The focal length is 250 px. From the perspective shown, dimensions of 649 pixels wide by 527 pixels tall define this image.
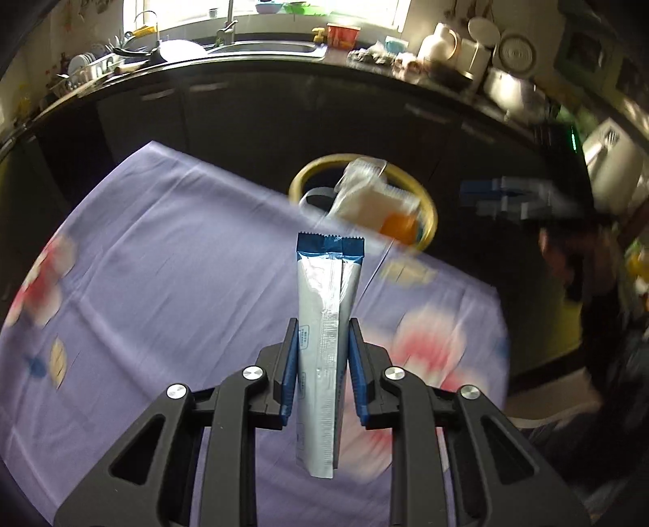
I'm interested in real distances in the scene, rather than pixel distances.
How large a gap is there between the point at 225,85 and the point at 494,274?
1319mm

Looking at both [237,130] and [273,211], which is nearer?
[273,211]

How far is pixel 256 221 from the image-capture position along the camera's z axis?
253 mm

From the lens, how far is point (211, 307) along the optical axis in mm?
197

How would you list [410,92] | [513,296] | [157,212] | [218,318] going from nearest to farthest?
1. [218,318]
2. [157,212]
3. [410,92]
4. [513,296]

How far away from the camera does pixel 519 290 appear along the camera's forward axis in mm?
842

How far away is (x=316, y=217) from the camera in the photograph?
10.47 inches

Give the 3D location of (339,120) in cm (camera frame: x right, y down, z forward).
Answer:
(4.7, -40.3, 60.9)

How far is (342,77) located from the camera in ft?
1.633

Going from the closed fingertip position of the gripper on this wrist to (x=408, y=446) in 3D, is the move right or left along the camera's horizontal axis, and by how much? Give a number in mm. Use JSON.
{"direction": "right", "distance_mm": 22}

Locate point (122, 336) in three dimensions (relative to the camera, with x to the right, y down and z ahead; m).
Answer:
(-0.179, 0.064, 0.164)

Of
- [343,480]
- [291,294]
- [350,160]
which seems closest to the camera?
[343,480]

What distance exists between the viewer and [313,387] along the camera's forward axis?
0.310 feet

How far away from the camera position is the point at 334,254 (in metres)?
0.135

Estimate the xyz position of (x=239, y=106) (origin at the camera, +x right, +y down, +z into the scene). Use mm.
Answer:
(-232, -448, 569)

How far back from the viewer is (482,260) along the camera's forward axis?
1.102m

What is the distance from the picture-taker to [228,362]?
6.87 inches

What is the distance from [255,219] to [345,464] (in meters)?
0.243

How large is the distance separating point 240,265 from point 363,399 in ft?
0.596

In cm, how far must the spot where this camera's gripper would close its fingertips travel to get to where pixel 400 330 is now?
10.9

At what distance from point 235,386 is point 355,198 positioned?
1.025 feet

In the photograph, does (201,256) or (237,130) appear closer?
(201,256)

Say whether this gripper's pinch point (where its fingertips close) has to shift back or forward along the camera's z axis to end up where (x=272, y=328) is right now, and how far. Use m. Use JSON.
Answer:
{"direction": "forward", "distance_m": 0.066}

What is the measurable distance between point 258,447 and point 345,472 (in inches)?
2.65

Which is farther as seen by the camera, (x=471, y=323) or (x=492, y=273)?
(x=492, y=273)

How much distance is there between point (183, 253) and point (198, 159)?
0.676 meters

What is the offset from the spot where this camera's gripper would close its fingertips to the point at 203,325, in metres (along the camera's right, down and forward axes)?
(-0.099, 0.015, 0.057)
